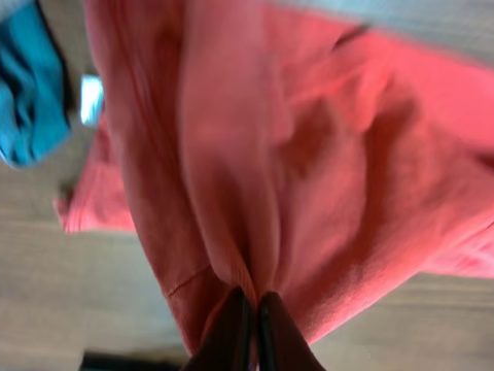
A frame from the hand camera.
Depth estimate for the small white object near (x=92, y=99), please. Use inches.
8.4
